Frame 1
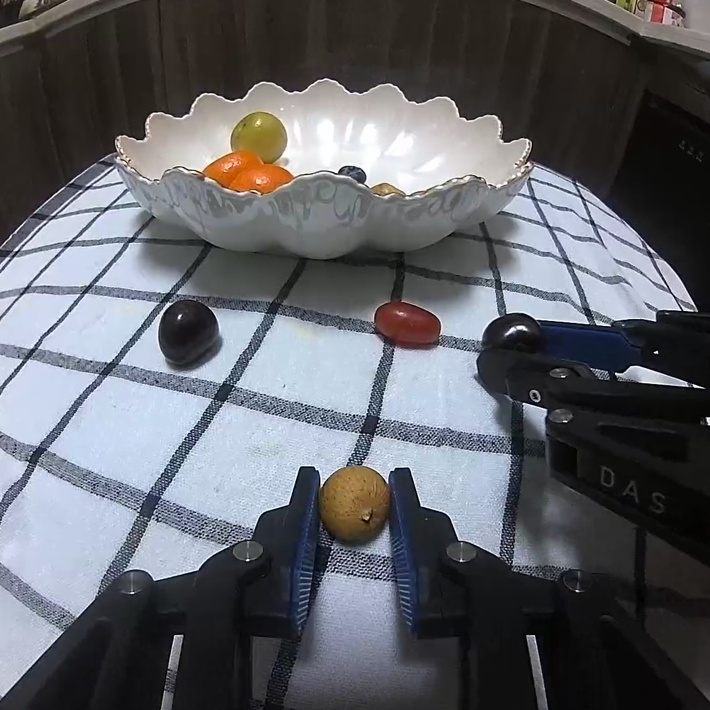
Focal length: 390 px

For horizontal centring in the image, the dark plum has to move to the left.
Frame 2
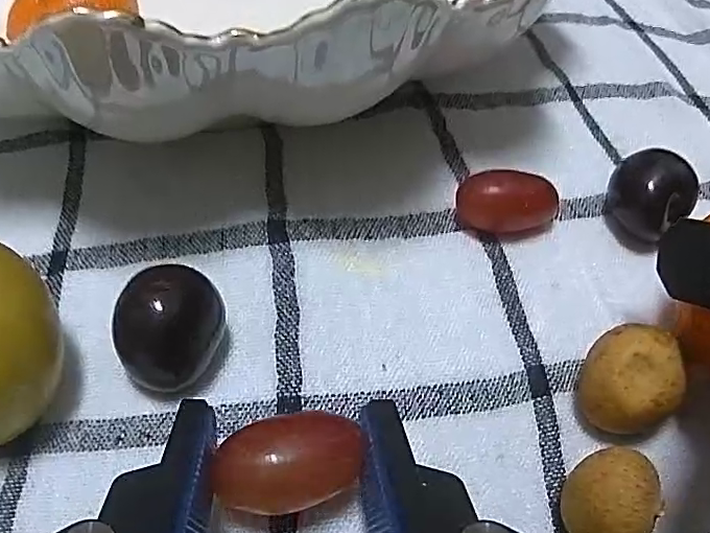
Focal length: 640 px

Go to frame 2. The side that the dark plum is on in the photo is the left.
